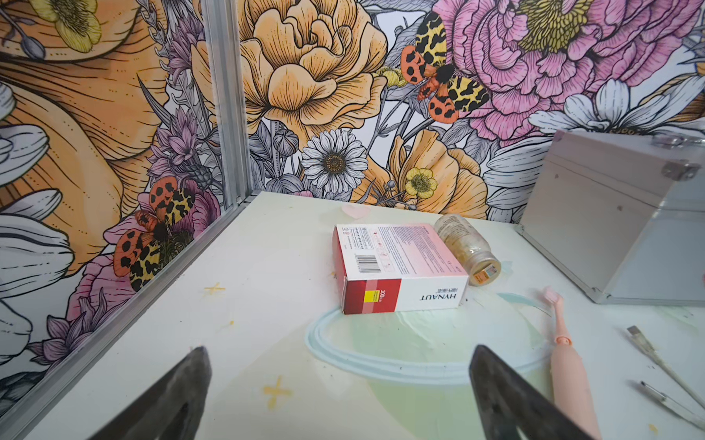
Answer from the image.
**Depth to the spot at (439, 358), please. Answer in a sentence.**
The depth is 9.9 in.

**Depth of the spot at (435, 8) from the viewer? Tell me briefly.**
15.1 in or so.

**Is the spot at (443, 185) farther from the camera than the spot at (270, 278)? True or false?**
True

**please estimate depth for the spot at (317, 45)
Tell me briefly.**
Maybe 16.5 in.

